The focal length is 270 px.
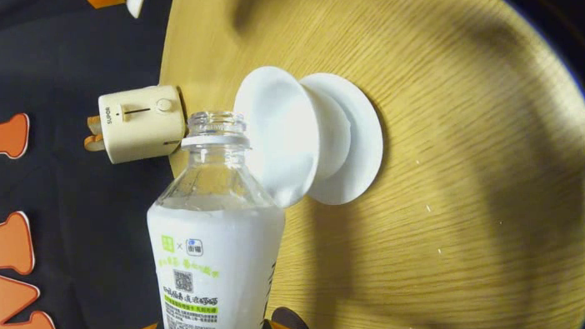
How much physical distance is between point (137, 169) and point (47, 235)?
254 millimetres

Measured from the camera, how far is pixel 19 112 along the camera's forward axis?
347 millimetres

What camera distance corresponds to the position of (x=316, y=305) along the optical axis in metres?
0.20

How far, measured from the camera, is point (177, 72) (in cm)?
40.9

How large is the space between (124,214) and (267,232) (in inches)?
19.51

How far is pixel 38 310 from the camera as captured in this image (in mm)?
260

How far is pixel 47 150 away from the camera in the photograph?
37.9cm

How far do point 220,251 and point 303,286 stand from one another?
15.6 centimetres

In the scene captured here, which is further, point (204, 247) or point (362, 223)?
point (362, 223)

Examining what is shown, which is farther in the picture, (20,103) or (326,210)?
(20,103)

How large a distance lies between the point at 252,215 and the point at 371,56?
117mm

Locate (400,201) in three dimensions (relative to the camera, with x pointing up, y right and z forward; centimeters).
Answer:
(-1.9, 5.9, 13.5)

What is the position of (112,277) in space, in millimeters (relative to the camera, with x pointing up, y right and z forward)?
(-250, -352, 393)

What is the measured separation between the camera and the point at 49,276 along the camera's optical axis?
308 mm

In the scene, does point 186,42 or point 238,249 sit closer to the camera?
point 238,249

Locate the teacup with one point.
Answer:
[281, 132]

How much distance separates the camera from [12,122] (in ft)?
1.09

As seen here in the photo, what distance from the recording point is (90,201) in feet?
1.36
